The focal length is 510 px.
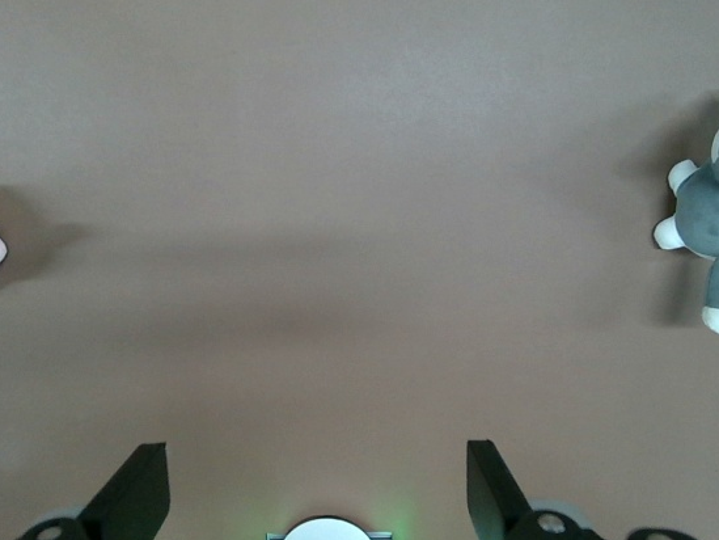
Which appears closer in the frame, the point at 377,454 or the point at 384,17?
the point at 384,17

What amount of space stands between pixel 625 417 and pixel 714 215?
0.992 feet

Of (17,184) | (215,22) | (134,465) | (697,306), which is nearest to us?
(134,465)

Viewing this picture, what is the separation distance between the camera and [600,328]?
0.681 m

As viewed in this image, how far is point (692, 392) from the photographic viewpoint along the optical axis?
703 mm

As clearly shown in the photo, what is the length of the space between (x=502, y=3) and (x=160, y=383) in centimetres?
65.1

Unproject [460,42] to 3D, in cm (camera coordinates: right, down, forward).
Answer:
(11.9, -27.0, 59.8)

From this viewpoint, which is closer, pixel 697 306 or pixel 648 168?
pixel 648 168

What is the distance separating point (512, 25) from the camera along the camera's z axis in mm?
594

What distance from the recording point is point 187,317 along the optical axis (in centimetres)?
67.2

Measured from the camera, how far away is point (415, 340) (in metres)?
0.682

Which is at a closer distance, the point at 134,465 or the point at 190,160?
the point at 134,465

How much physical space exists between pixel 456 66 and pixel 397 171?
14.2cm

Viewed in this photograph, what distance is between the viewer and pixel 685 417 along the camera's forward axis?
712mm

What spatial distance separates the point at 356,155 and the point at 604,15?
1.093 feet

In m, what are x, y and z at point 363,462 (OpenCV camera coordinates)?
(0.005, 0.273, 0.723)

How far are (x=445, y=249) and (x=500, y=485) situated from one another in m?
0.544

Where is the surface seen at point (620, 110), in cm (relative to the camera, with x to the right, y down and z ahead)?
(31.8, -19.4, 61.7)

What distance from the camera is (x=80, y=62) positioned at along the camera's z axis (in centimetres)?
59.8

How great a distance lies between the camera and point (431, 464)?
28.53 inches

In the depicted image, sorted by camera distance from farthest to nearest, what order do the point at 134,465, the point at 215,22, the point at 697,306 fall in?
the point at 697,306 → the point at 215,22 → the point at 134,465

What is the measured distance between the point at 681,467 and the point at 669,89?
1.709 feet

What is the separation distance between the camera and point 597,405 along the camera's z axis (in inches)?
27.81
